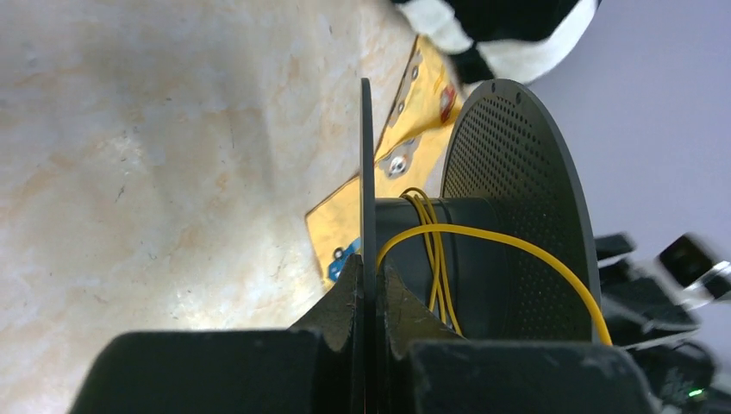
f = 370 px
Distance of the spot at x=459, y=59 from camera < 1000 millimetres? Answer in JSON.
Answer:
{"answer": true}
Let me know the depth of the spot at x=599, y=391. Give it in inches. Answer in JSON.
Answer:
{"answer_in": 1.2}
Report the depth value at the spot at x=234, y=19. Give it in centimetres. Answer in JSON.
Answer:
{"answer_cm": 25.7}
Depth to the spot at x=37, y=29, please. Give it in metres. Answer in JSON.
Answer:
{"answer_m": 0.176}
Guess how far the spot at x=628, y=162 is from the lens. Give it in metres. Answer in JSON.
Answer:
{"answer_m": 0.636}
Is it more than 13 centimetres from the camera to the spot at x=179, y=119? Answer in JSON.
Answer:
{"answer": true}
